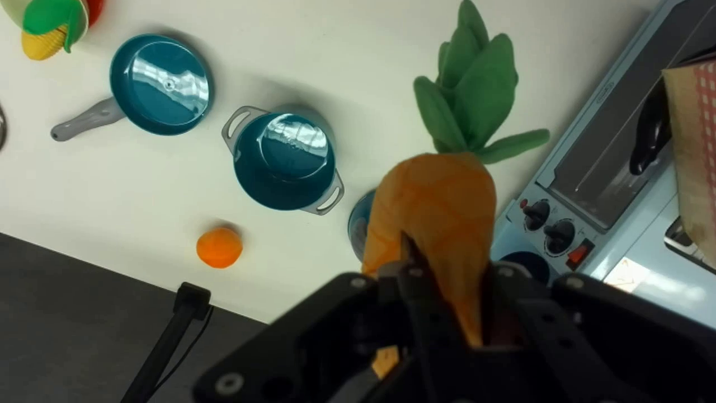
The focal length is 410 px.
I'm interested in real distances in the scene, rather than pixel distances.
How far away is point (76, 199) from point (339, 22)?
16.39 inches

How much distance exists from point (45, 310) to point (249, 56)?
1.11 metres

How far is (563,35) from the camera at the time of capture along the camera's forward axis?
1.577 feet

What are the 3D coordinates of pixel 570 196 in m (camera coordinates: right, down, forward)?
(0.232, -0.006, 0.453)

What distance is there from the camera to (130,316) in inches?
47.04

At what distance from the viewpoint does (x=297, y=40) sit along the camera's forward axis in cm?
47.8

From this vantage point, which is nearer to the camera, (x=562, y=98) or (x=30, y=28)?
(x=30, y=28)

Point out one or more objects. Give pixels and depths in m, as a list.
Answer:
- orange toy [219,247]: 0.544 m
- teal pot [282,163]: 0.529 m
- teal pan [161,84]: 0.486 m

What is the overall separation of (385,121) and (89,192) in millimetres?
403

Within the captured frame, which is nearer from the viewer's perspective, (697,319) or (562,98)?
(697,319)

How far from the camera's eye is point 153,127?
49.1 cm

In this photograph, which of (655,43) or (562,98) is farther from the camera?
(562,98)

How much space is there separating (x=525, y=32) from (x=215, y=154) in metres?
0.41

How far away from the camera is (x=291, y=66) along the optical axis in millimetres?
489

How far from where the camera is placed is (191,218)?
56.1 cm

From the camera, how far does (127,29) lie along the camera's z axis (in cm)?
46.8

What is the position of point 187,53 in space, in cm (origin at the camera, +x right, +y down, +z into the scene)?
(-19.8, -17.1, 47.2)

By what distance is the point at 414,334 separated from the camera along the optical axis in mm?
92
